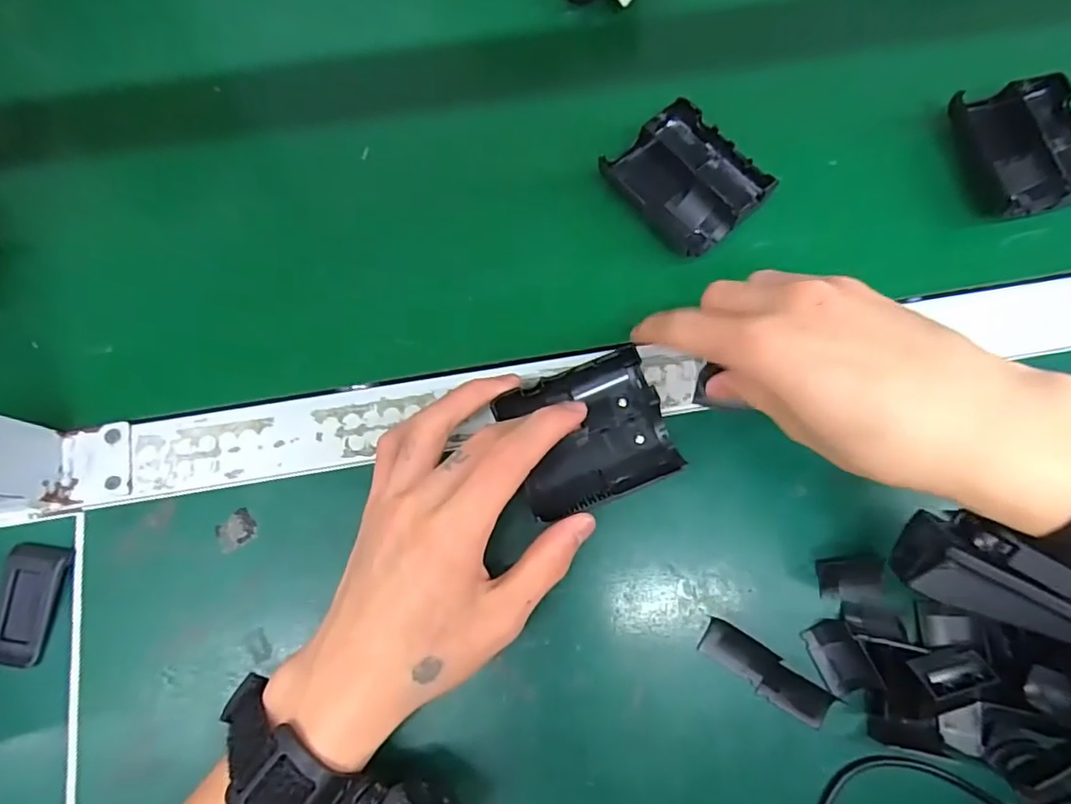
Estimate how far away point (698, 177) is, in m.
0.325
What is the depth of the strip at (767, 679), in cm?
27.8
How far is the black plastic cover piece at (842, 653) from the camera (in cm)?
27.4
